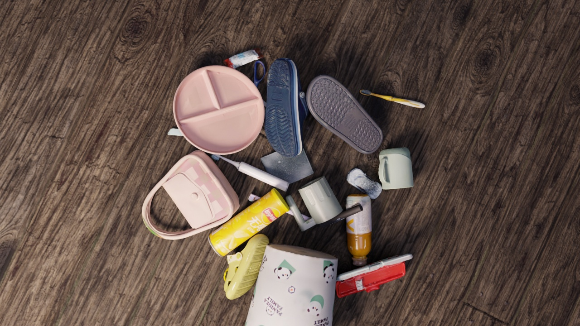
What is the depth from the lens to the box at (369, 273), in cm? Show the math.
Edges: (335, 284), (411, 258)
Physical span across the view ≈ 21.2 cm
Apparent span = sqrt((411 - 335)^2 + (284 - 258)^2) = 80 px
Focal length ≈ 420 px
Distance = focal length * physical span / apparent span = 420 * 21.2 / 80 = 111.3 cm
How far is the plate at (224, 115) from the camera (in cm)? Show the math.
Edges: (172, 110), (264, 110)
Physical span across the view ≈ 23.2 cm
Apparent span = 264 - 172 = 92 px
Distance = focal length * physical span / apparent span = 420 * 23.2 / 92 = 105.9 cm
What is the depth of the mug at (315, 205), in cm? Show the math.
Edges: (293, 216), (334, 194)
Physical span across the view ≈ 12.2 cm
Apparent span = sqrt((334 - 293)^2 + (216 - 194)^2) = 47 px
Distance = focal length * physical span / apparent span = 420 * 12.2 / 47 = 109.0 cm
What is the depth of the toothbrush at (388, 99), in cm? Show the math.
Edges: (359, 90), (425, 106)
Physical span across the view ≈ 18.6 cm
Apparent span = sqrt((425 - 359)^2 + (106 - 90)^2) = 68 px
Distance = focal length * physical span / apparent span = 420 * 18.6 / 68 = 114.9 cm
